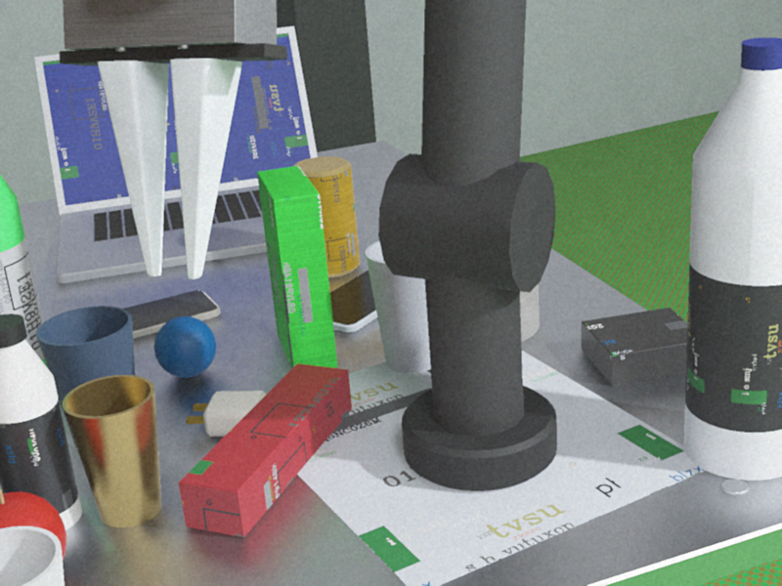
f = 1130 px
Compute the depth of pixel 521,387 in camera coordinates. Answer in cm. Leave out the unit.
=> 85.8
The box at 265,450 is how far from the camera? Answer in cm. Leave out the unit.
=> 84.2
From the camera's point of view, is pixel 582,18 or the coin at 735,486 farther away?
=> pixel 582,18
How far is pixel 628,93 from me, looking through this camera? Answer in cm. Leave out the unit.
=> 425.8
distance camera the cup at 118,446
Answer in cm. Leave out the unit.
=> 80.0
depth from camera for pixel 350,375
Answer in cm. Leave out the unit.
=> 103.0
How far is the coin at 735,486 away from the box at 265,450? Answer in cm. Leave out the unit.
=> 34.4
